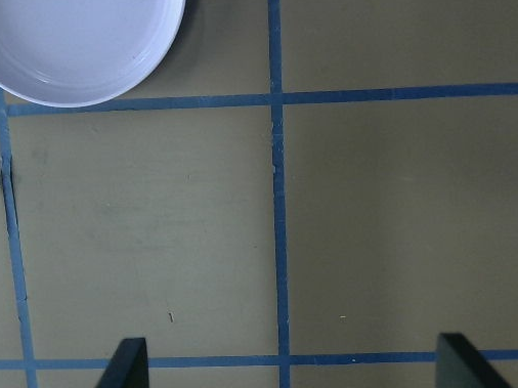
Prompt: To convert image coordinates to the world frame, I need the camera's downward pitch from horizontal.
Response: 79 deg

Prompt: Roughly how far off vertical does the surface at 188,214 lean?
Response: 90 deg

